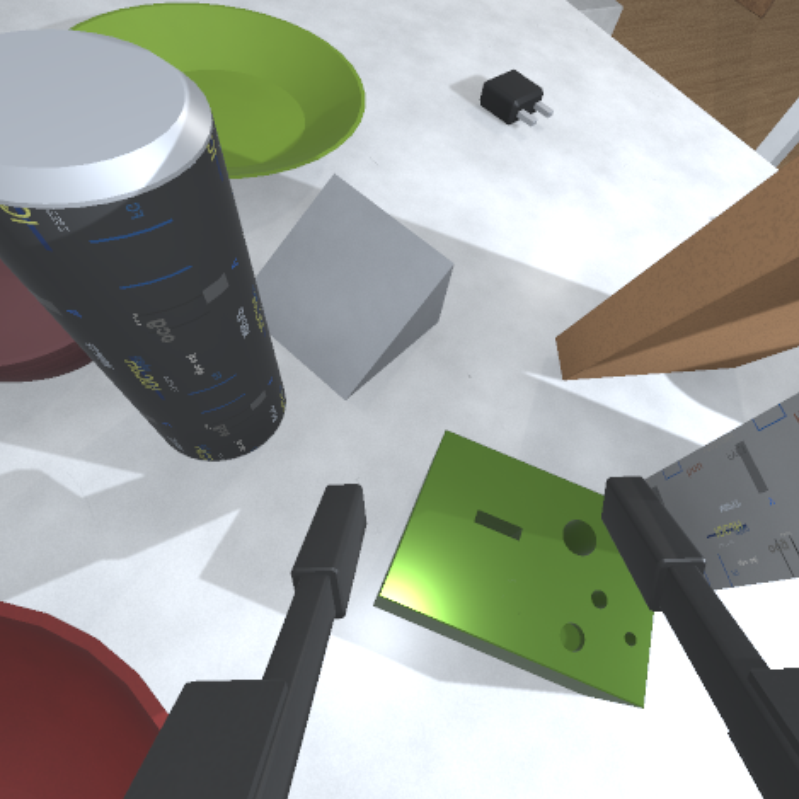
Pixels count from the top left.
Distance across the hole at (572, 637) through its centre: 8 millimeters
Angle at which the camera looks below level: 61°
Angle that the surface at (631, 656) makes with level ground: 0°
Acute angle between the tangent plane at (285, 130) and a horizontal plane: 0°
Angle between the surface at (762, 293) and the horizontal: 74°
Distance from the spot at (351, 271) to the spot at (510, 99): 221 millimeters
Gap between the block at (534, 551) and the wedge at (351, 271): 51 millimeters
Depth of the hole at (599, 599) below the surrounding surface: 10 millimeters
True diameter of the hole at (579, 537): 13 millimeters
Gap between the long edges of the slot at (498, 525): 5 millimeters
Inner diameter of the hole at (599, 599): 6 millimeters
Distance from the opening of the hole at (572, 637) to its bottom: 3 millimeters
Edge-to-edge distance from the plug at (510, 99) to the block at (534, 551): 284 millimeters
